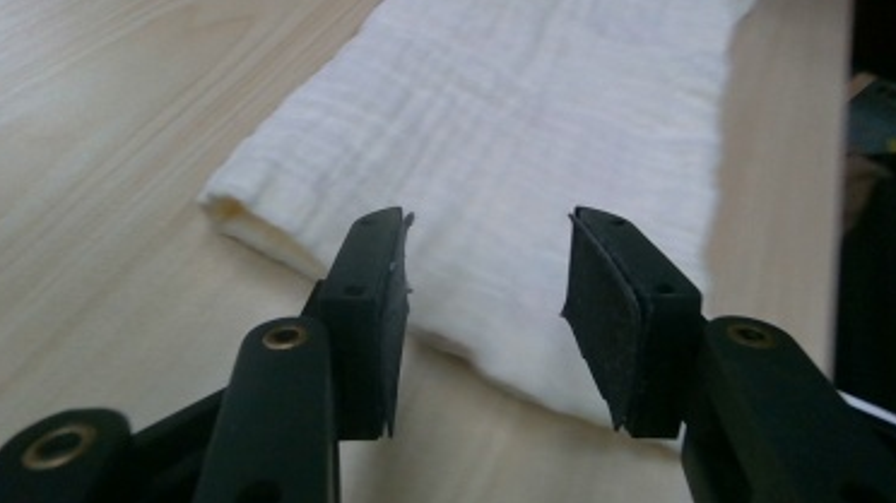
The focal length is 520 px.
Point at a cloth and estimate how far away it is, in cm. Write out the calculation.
Position in the image: (514, 102)
Edges: (363, 25), (711, 218)
Size in pixels = sqrt((711 - 363)^2 + (218 - 25)^2) = 398 px
Physical size ≈ 15.2 cm
Distance = focal length * physical size / size in pixels = 520 * 15.2 / 398 = 19.9 cm
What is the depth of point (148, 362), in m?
0.129
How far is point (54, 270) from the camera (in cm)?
13.8
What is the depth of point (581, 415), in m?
0.139
